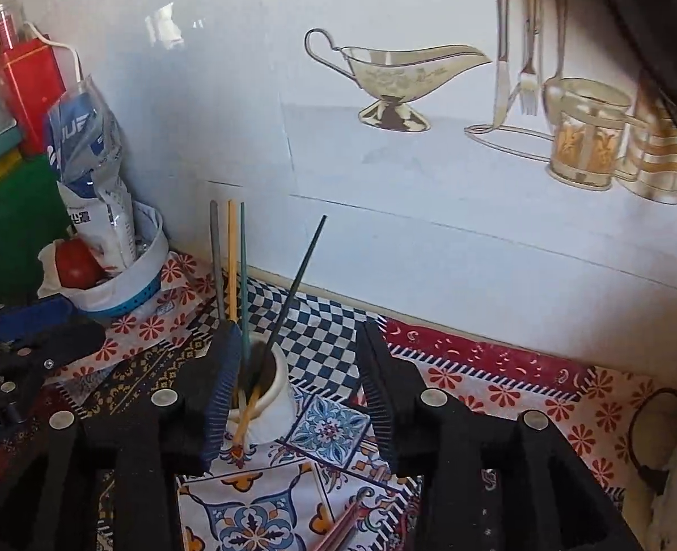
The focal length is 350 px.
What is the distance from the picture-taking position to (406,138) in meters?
0.243

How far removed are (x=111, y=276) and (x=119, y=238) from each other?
65mm

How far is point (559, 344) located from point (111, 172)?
1.756 feet

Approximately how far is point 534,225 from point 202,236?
0.411 meters

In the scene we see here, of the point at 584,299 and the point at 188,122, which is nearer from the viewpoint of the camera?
the point at 584,299

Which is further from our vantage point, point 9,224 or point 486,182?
point 9,224

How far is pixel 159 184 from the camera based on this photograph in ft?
1.412

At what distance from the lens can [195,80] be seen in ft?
0.918

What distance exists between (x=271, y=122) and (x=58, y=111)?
0.829 feet

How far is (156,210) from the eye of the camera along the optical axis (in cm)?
43.8

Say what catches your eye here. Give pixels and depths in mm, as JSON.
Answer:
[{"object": "cloth", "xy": [248, 522], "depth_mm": 267}]

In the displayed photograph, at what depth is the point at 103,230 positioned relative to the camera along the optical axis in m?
0.345

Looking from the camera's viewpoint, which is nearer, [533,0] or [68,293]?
[533,0]

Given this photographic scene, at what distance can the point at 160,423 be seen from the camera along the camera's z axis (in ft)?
0.226

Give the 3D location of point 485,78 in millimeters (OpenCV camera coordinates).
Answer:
(99, -123, 185)

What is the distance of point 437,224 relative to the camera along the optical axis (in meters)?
0.285

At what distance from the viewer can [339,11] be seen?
190 mm

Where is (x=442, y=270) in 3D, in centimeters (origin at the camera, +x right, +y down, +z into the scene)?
(9.7, -0.3, 31.6)
